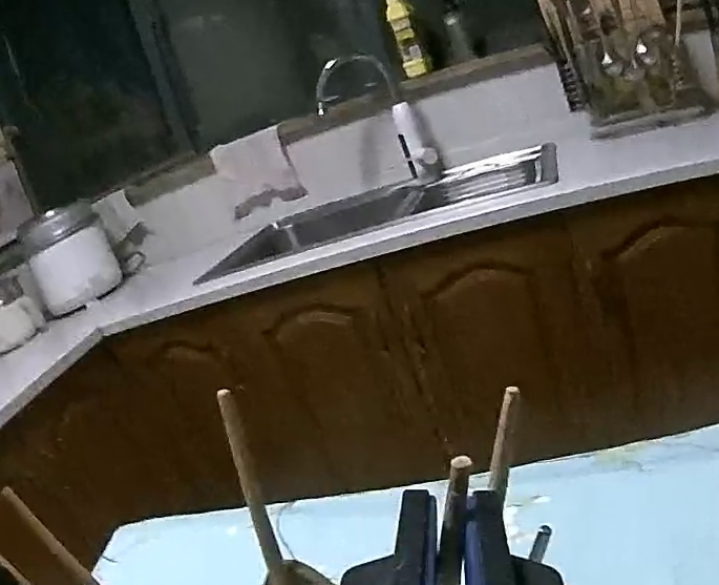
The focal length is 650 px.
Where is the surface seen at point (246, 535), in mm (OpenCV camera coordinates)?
(-106, 214, 546)

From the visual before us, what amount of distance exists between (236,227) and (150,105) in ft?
1.83

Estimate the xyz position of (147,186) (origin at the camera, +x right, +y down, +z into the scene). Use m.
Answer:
(-0.667, -0.335, 1.936)

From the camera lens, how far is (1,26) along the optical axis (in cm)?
204.3

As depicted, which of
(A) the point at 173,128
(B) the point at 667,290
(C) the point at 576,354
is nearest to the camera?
(B) the point at 667,290

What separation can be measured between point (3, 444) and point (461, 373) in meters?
0.94

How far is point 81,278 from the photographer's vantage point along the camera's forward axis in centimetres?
173.7

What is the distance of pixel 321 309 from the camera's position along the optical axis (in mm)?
1287

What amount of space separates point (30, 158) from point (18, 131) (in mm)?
115

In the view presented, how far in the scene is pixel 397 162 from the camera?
169.3 cm

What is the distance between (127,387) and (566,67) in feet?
4.14

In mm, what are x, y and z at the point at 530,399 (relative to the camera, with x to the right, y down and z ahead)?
(338, 212, 1241)

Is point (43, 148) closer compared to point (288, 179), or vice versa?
point (288, 179)

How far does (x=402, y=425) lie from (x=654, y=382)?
52.8 cm

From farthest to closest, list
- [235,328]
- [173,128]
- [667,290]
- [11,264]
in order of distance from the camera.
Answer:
[173,128]
[11,264]
[235,328]
[667,290]

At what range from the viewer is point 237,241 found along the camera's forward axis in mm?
1766

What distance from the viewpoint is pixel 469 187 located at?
1.37 metres

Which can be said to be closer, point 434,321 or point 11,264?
point 434,321

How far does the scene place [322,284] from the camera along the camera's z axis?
1.27 meters

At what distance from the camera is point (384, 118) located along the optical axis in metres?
1.66

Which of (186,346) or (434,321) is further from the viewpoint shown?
(186,346)

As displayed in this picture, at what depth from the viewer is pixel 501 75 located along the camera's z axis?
153.2 cm

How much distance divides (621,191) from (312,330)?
658 millimetres
